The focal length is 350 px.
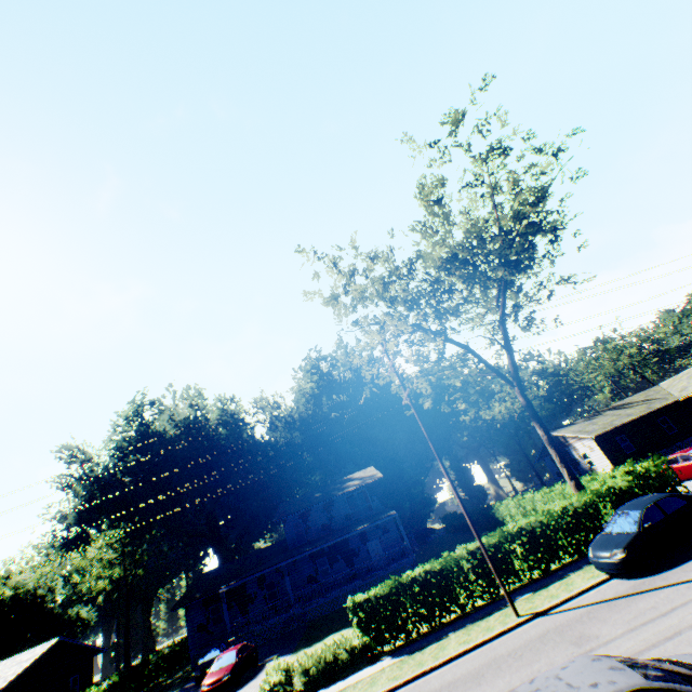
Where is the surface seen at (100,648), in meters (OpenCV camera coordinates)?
(-23.68, 29.10, 33.31)

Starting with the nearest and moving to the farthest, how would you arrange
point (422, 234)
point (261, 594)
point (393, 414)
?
point (422, 234) < point (261, 594) < point (393, 414)

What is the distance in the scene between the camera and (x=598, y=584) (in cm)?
1215

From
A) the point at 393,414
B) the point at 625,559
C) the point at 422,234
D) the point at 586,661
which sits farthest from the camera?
the point at 393,414

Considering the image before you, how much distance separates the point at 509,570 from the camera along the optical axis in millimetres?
15422

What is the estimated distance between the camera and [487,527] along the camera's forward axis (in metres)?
41.1

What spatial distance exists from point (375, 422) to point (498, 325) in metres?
33.4

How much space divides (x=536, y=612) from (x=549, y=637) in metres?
2.02

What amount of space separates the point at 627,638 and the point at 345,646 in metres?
10.7

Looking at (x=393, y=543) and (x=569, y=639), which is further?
(x=393, y=543)

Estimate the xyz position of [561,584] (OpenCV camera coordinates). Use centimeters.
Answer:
(831, 919, 1334)

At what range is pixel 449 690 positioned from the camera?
31.3 ft

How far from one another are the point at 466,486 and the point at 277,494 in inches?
1669

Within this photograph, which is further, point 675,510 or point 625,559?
point 675,510

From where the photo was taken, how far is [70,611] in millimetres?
51188

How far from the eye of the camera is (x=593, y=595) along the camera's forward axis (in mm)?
11555

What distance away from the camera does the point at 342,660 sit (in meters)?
14.0

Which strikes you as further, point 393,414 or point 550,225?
point 393,414

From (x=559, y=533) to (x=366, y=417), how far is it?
126ft

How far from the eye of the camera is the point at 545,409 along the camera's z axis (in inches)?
2805

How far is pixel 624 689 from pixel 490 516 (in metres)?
39.0

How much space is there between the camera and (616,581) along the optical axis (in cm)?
1183

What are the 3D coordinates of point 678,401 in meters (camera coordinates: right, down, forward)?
(33.54, 5.62, 34.91)
